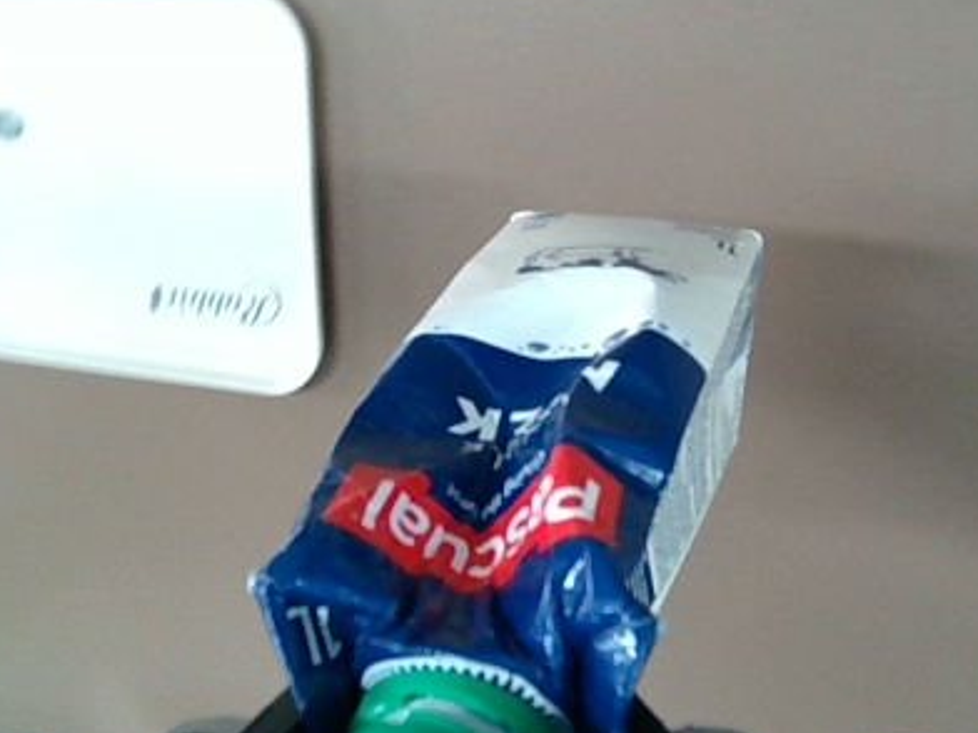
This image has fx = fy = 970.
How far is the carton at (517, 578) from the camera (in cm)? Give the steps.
Real size: about 5.1 cm
Opposite edges: (304, 519), (657, 617)
Apparent size = sqrt((657 - 304)^2 + (617 - 519)^2) = 366 px
Depth = focal length * real size / apparent size = 970 * 5.1 / 366 = 13.5 cm
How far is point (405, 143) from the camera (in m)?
0.489
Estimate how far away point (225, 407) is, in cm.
57.3
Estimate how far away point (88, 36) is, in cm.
51.7
